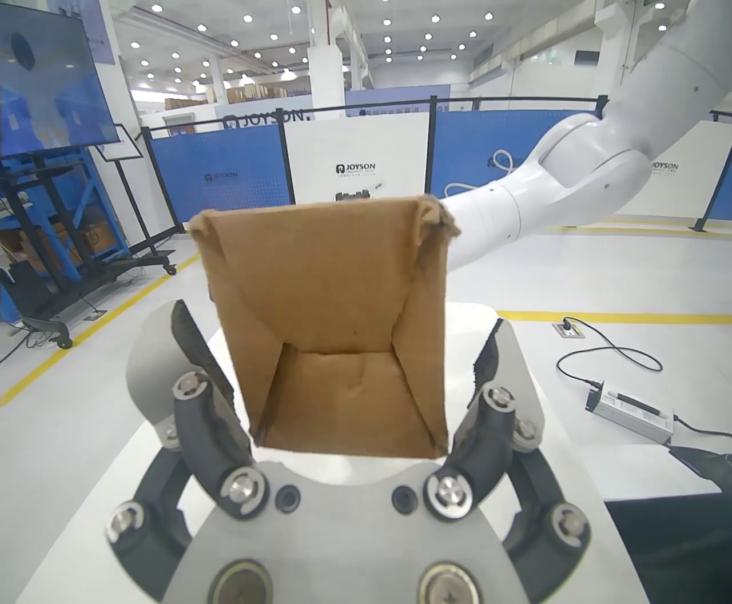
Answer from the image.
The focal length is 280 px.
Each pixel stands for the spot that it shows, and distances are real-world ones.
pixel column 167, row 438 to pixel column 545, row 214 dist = 0.39 meters
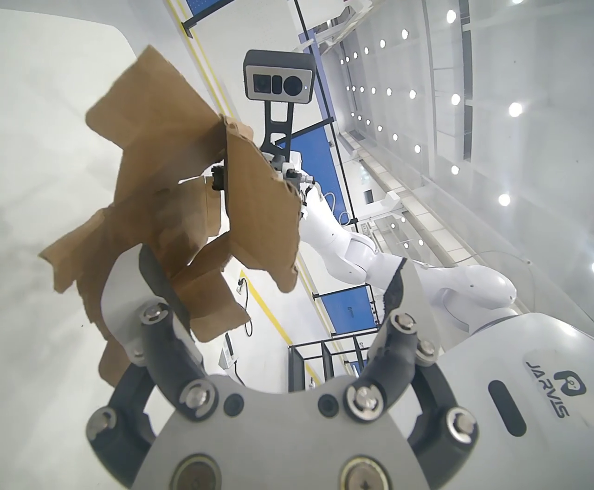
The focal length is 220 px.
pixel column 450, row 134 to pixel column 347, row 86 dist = 3.33 meters
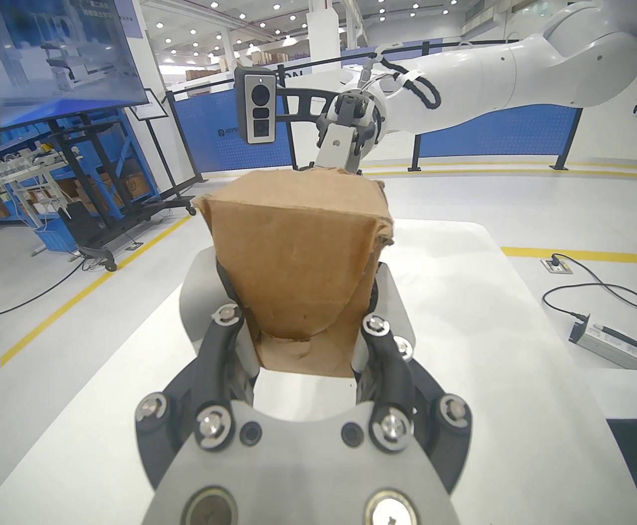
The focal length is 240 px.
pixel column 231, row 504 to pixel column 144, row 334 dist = 0.39 meters
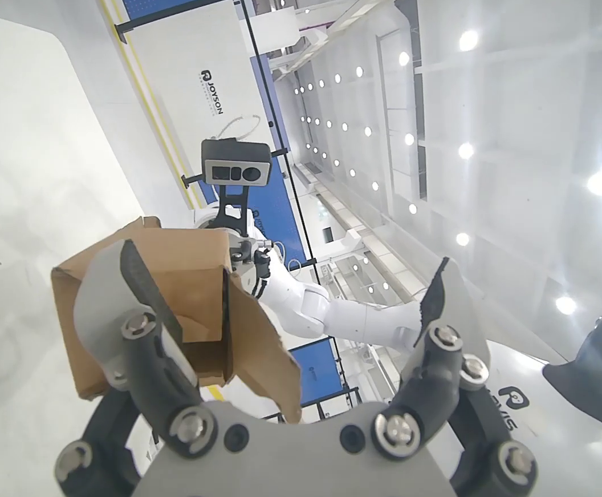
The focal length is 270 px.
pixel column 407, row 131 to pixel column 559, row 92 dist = 2.51 meters
